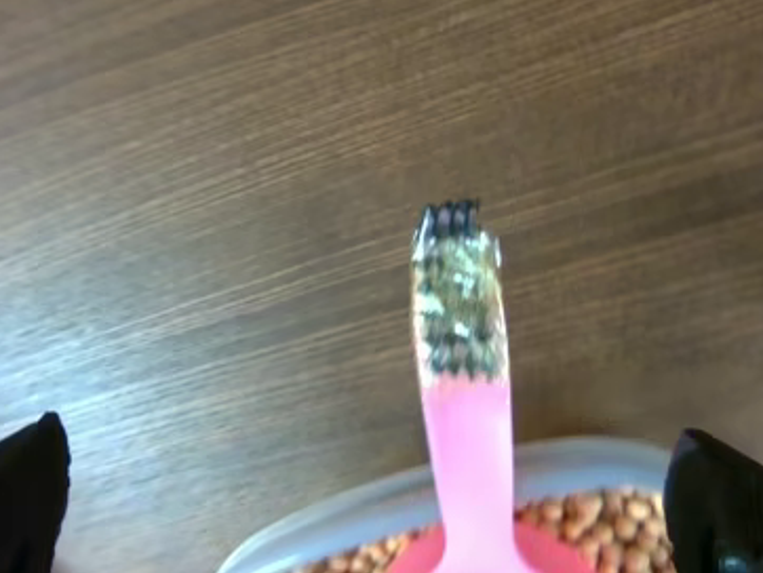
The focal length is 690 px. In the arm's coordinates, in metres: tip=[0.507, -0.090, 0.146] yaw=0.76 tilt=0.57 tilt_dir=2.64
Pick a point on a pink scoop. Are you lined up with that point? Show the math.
Pink scoop: pixel (481, 555)
Spot straight below the gripper: (424, 387)
Gap right in the picture ≈ 0.013 m
Gap up in the picture ≈ -0.043 m
Picture right, in the arm's axes = (cos(yaw), sin(yaw)) = (cos(0.76), sin(0.76)) = (0.725, 0.689)
Picture up, in the arm's axes = (-sin(yaw), cos(yaw)) = (-0.689, 0.725)
Move = gap right × picture right + gap up × picture up = 0.013 × (0.725, 0.689) + (-0.043) × (-0.689, 0.725) = (0.039, -0.022) m
Target = tip + move = (0.507, -0.090) + (0.039, -0.022) = (0.546, -0.112) m
Distance to move = √(0.039² + (-0.022)²) = 0.045 m
Lined up (within 0.02 m)? 0.045 ≥ 0.02, so no
